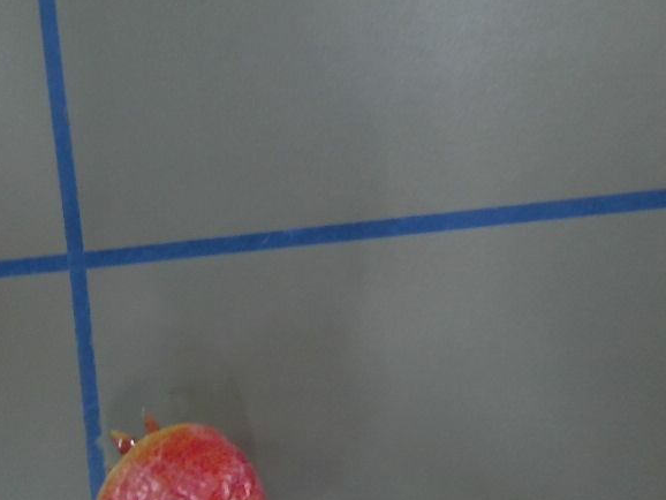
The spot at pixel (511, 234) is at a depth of 285 millimeters.
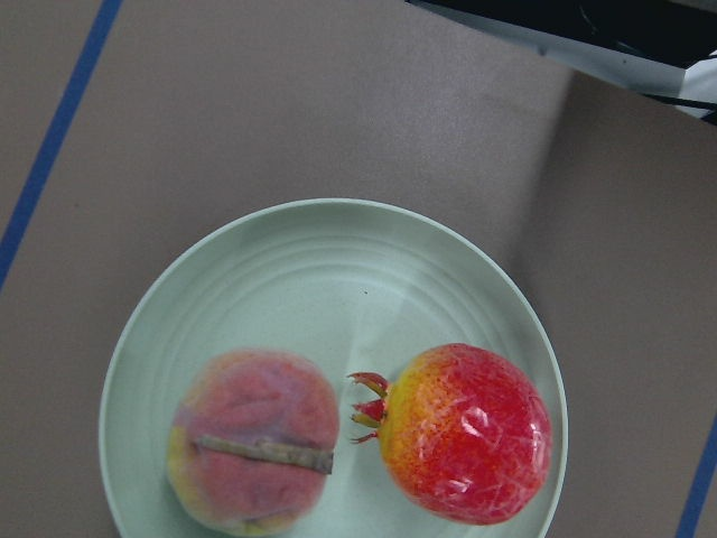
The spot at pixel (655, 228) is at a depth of 294 millimeters.
